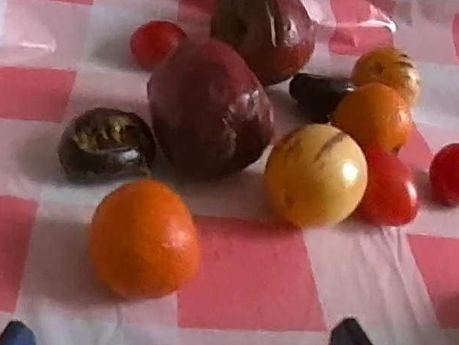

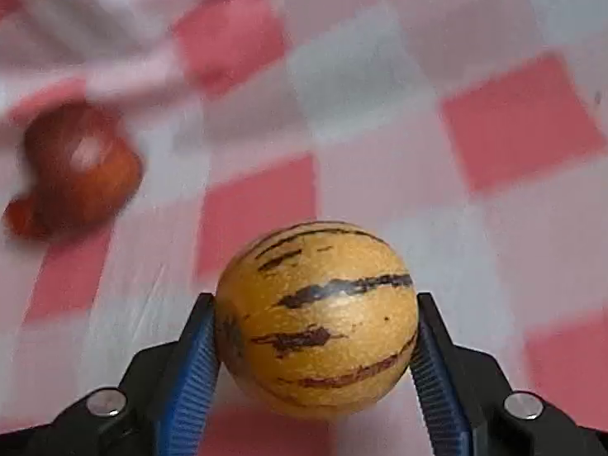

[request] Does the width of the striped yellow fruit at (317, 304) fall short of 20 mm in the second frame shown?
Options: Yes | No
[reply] No
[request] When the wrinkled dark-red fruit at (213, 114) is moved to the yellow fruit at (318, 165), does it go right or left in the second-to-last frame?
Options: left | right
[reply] right
